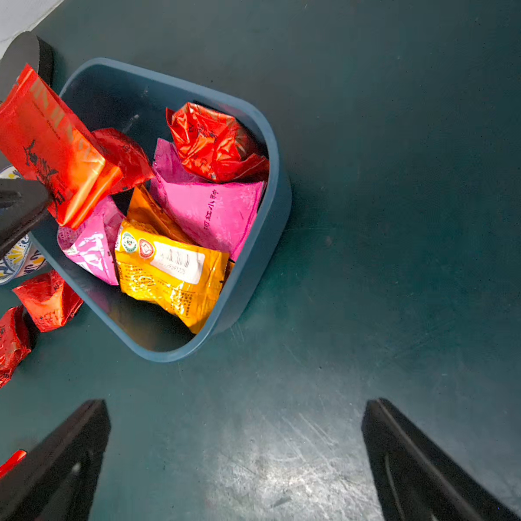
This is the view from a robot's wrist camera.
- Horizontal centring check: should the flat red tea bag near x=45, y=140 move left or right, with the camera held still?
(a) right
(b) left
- (a)
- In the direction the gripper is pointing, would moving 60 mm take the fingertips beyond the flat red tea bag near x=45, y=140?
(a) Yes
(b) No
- (b)
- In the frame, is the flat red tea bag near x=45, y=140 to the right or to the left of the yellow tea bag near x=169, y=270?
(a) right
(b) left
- (b)
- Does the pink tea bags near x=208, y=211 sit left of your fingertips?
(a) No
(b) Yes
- (b)
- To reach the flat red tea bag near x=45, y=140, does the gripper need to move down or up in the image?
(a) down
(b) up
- (b)
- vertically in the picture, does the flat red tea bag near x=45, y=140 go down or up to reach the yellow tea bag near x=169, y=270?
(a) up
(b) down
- (b)
